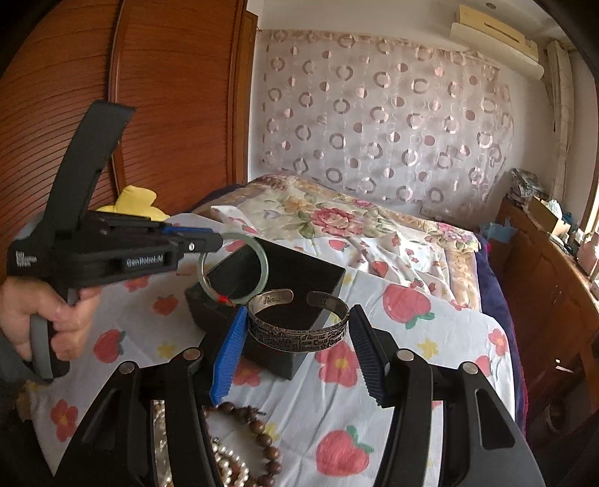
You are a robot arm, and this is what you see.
Is the spot at (468,209) further back in the scene than the spot at (162,333)? -> yes
Find the depth of the spot at (266,349). Report lengths in feet. -> 0.6
Tell me the distance from the viewpoint to the spot at (334,143). Report lengths in feet. -> 6.0
From where this photo was taken, how far away is the spot at (444,221)? Report lengths in feet. -> 5.6
depth from camera for the spot at (474,217)
Report lengths in feet. -> 5.1
Quick sanity check: the spot at (397,309) more than 2 ft out from the camera? -> no
Distance between the spot at (162,333) and the spot at (474,217) please
Report lengths in feet. -> 7.2
